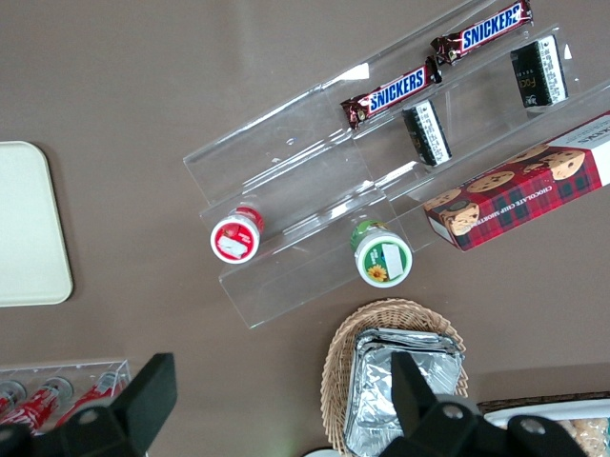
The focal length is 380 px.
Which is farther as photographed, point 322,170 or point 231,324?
point 231,324

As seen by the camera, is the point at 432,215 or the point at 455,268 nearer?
the point at 432,215

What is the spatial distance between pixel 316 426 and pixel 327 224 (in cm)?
39.4

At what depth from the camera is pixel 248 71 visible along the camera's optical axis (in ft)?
1.740

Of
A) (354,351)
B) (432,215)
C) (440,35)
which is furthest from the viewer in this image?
(354,351)

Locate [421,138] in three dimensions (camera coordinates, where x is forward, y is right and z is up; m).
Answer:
(0.466, 0.137, 0.108)

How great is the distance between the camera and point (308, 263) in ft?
1.606

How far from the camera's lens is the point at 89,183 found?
56.2cm

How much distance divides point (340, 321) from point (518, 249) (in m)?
0.303

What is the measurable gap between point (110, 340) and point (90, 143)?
1.042ft

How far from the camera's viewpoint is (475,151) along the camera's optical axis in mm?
547

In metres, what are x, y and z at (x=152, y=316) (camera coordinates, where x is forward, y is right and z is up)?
(0.614, -0.257, -0.147)

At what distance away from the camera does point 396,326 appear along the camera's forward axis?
23.78 inches

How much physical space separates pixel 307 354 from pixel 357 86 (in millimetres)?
430

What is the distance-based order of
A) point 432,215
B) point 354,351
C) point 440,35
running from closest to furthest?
point 432,215, point 440,35, point 354,351

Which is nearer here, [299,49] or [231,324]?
[299,49]

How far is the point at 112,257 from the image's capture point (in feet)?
1.931

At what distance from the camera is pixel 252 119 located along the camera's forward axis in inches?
21.31

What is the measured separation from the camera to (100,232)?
0.579 meters

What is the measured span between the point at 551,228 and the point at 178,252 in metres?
0.578

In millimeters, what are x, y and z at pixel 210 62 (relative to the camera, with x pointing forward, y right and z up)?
(527, -140, 227)

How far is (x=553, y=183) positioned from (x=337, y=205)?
27.4cm

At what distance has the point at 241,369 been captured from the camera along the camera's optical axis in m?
0.636
